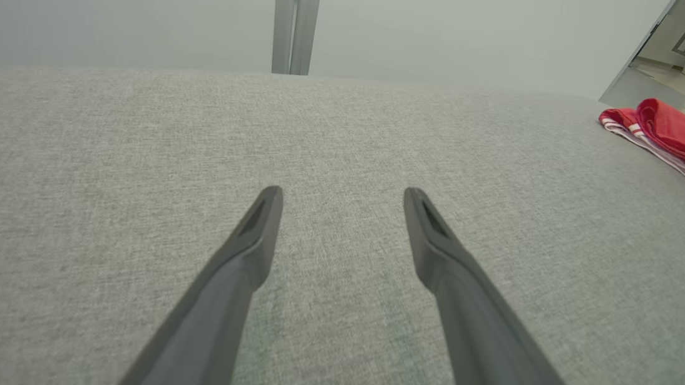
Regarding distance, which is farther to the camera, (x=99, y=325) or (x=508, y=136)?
(x=508, y=136)

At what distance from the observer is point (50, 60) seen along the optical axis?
0.45 m

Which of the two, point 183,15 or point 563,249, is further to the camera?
point 183,15

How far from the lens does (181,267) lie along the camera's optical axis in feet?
0.39

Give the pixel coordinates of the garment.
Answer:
(678, 134)

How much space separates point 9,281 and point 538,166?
1.031 ft

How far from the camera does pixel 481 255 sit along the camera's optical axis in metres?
0.16

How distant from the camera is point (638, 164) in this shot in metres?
0.30

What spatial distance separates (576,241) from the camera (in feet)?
0.60

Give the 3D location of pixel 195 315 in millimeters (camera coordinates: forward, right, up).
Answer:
(63, -31, -26)

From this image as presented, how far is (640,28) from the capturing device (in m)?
0.79

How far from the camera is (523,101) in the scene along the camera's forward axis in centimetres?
38.6

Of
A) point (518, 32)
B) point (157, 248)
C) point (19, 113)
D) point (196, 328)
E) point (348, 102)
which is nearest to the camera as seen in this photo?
point (196, 328)

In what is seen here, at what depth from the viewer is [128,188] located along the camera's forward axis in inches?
5.57

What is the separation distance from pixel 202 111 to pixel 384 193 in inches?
5.37

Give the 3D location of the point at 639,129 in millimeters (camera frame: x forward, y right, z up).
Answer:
(349, 348, 73)

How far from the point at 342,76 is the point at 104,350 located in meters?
0.62

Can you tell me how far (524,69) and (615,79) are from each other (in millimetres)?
381
